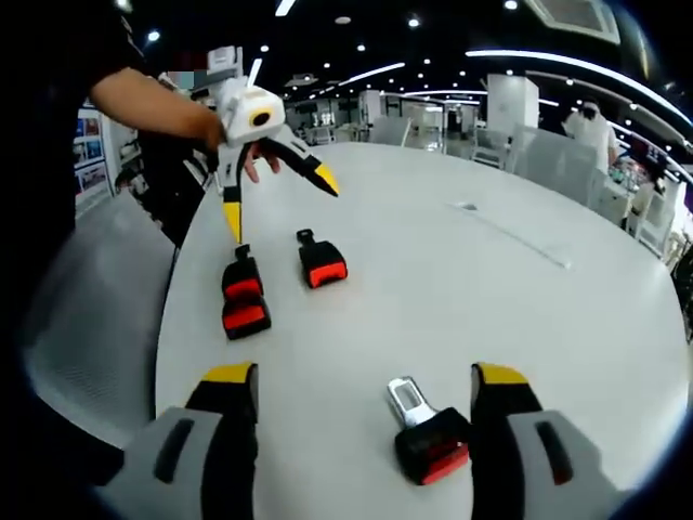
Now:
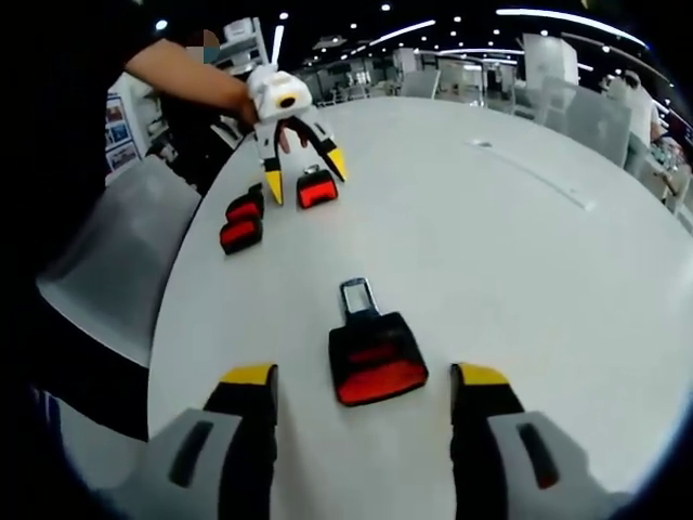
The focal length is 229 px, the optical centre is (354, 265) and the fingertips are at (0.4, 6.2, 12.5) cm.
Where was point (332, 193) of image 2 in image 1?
[343, 273]
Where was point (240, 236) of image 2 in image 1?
[249, 323]
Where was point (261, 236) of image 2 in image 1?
[270, 321]
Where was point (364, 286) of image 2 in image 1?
[411, 384]
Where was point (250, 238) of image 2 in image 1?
[260, 325]
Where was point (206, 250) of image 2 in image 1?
[198, 325]
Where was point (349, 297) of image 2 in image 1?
[398, 396]
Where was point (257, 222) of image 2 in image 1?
[262, 303]
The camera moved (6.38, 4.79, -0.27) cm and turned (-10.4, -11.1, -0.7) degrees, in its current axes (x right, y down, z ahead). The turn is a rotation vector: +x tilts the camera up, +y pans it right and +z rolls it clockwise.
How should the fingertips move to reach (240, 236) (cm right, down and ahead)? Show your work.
In image 1: (249, 323)
Lens distortion: small
Without the rotation = (249, 323) rotated by (10.4, 11.1, 0.7) degrees = (301, 277)
Parallax in x = 301 − 240 = 61 px
Pixels from centre = 301 − 354 = -53 px
Depth = (focal length × move right − pixels from centre × move ahead) ÷ parallax = (229 × 6.38 − (-53) × (-0.27)) ÷ 61 = (1461.02 − 14.31) ÷ 61 = 1446.71 ÷ 61 = 23.7 cm
Right of the camera ≈ -13.0 cm
Down from the camera ≈ -3.3 cm
From the fingertips = (right, down, depth) − fingertips = (-13.0, -3.3, 23.7) − (0.4, 6.2, 12.5) = (-13.4, -9.5, 11.2) cm
Would the fingertips close on that exact spot? no
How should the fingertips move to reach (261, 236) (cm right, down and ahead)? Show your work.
In image 1: (270, 321)
Lens distortion: small
Without the rotation = (270, 321) rotated by (10.4, 11.1, 0.7) degrees = (319, 276)
Parallax in x = 319 − 261 = 58 px
Pixels from centre = 319 − 354 = -35 px
Depth = (focal length × move right − pixels from centre × move ahead) ÷ parallax = (229 × 6.38 − (-35) × (-0.27)) ÷ 58 = (1461.02 − 9.45) ÷ 58 = 1451.57 ÷ 58 = 25.0 cm
Right of the camera ≈ -10.9 cm
Down from the camera ≈ -3.4 cm
From the fingertips = (right, down, depth) − fingertips = (-10.9, -3.4, 25.0) − (0.4, 6.2, 12.5) = (-11.3, -9.6, 12.5) cm
Would the fingertips close on that exact spot? no
